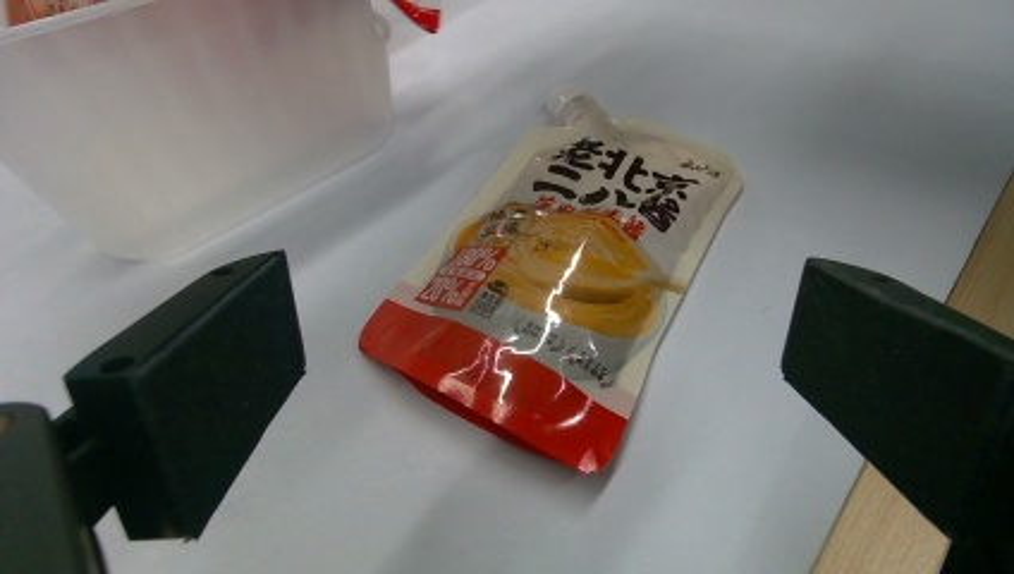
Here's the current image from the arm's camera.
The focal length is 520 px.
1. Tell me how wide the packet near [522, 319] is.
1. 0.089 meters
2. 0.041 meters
1
